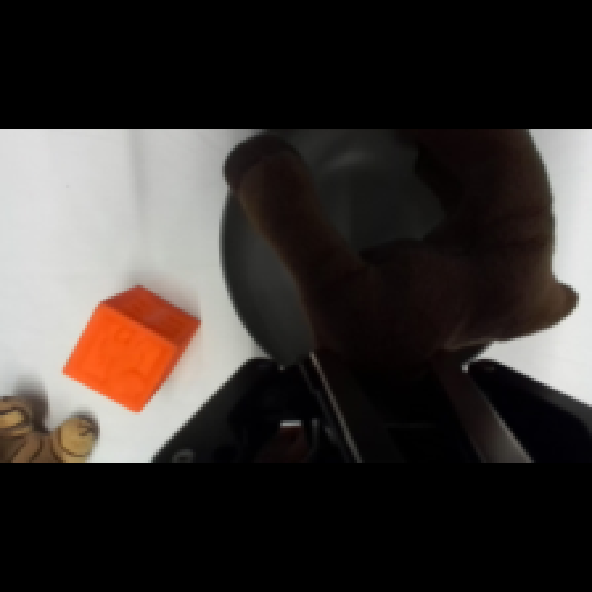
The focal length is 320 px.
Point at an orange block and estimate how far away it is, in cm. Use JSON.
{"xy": [133, 339], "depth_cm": 19.7}
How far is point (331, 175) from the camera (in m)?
0.22
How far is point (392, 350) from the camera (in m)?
0.11
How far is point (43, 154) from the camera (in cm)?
22.1
